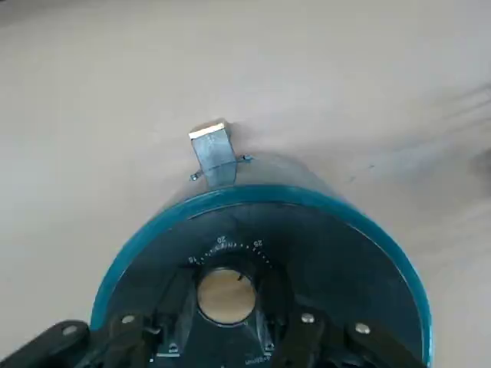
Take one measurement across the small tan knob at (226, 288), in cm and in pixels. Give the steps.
True size ≈ 2.9 cm
Opposite edges: (226, 268), (226, 323)
Size in pixels = 323 - 268 = 55 px
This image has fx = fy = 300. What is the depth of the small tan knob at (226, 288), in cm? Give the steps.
Depth = focal length × true size / size in pixels = 300 × 2.9 / 55 = 15.8 cm
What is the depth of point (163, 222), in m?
0.168
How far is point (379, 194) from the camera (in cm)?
42.5
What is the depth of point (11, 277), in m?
0.455
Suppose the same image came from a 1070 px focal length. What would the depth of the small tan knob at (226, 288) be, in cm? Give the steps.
Depth = focal length × true size / size in pixels = 1070 × 2.9 / 55 = 56.4 cm
